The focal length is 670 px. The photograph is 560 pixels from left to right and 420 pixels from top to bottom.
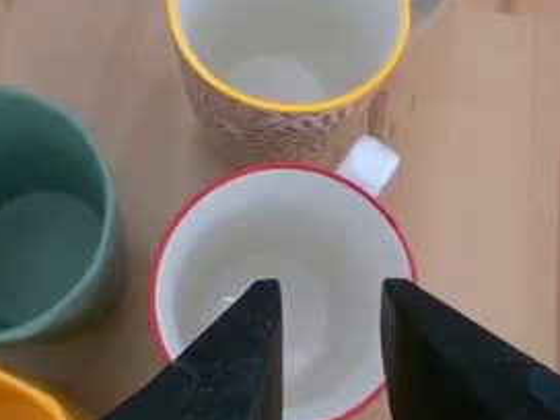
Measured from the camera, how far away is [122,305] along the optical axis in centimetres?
30.7

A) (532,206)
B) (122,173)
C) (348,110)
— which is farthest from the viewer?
(532,206)

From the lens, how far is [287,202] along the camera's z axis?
0.744 ft

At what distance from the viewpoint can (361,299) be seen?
0.224m

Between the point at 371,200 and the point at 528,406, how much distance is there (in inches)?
6.08

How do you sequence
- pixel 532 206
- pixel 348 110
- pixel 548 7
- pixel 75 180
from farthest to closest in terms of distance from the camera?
pixel 548 7, pixel 532 206, pixel 75 180, pixel 348 110

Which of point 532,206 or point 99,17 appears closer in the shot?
point 99,17

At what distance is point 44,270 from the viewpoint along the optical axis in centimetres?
30.5

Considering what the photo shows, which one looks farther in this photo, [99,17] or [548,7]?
[548,7]

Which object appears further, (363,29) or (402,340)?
(363,29)

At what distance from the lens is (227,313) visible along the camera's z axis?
0.091 m

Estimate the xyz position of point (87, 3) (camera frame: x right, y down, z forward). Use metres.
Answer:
(-0.101, -0.108, 0.344)

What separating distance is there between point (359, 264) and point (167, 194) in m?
0.129

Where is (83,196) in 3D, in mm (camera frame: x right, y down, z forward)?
(-90, -6, 304)

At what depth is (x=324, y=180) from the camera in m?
0.220

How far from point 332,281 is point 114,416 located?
0.172 metres

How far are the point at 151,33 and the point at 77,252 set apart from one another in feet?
0.391

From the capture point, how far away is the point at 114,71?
336mm

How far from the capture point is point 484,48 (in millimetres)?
410

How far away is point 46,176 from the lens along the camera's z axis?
0.961 ft

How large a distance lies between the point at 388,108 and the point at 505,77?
7.8cm

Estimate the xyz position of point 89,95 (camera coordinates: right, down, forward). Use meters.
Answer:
(-0.095, -0.057, 0.331)
